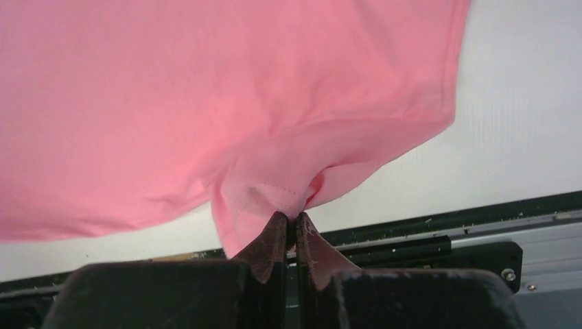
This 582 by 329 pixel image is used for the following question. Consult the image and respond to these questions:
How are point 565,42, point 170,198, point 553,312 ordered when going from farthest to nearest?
point 553,312, point 170,198, point 565,42

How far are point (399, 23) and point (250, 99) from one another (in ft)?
0.456

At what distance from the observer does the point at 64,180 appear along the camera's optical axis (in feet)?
1.029

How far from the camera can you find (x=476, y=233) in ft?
1.048

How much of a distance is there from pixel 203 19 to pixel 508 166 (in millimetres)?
307

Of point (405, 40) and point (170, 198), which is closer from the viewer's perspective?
point (405, 40)

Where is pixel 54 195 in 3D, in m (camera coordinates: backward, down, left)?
(-0.322, 0.030, 0.265)

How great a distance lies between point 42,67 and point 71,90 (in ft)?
0.096

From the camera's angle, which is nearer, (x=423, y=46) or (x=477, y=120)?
(x=423, y=46)

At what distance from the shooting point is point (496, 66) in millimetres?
247

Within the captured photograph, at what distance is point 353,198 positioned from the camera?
0.999 ft

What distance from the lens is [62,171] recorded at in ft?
1.014

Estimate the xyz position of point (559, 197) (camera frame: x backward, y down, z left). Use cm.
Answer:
(-29.5, 2.9, -26.3)

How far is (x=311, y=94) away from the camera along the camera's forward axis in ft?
0.857

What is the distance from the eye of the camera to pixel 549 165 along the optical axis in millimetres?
280

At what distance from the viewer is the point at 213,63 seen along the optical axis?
25.8cm

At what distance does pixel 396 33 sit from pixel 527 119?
14.4 centimetres
